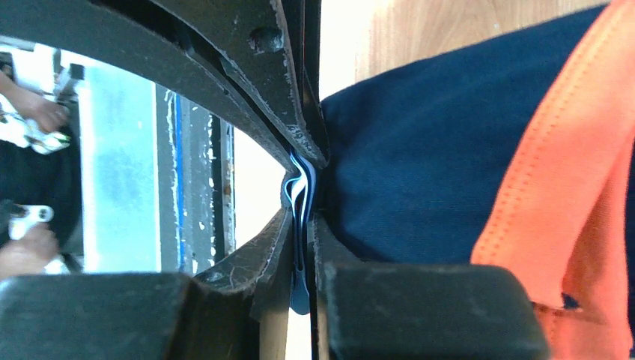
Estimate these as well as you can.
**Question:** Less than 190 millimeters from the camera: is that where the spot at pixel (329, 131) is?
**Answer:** Yes.

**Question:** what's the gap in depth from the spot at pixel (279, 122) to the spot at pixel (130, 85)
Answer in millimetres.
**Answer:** About 308 millimeters.

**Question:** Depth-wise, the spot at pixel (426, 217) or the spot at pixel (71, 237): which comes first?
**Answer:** The spot at pixel (426, 217).

